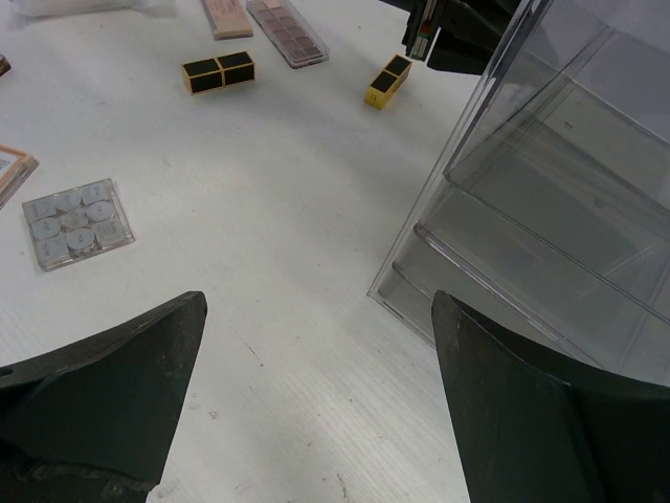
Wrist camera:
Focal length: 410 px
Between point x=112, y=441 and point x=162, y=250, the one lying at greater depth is point x=162, y=250.
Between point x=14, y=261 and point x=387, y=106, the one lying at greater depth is point x=387, y=106.
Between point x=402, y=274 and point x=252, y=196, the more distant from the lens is point x=252, y=196.
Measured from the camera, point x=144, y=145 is 39 cm away.
